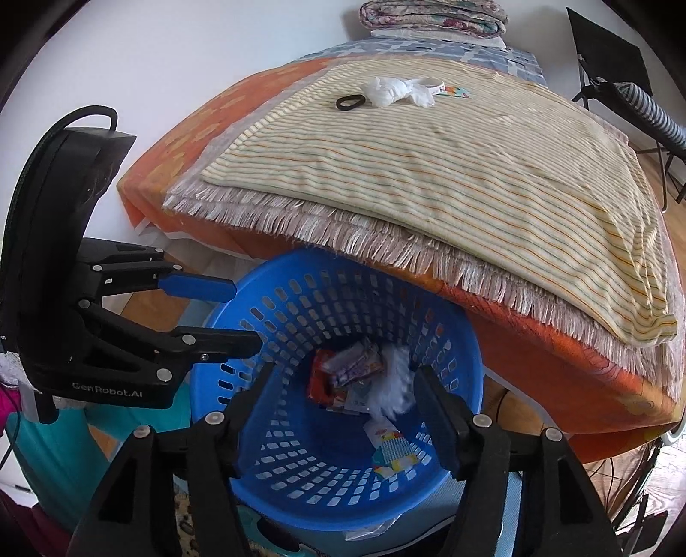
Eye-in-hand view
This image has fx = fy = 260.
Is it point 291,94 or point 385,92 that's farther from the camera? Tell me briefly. Point 291,94 is the more distant one.
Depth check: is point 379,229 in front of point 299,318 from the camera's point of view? yes
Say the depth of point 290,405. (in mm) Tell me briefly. It's 379 mm away.
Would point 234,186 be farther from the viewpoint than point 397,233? yes
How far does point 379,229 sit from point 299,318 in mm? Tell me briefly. Roughly 194 mm in a straight line.
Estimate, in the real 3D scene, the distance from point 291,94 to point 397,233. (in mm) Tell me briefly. 384 mm
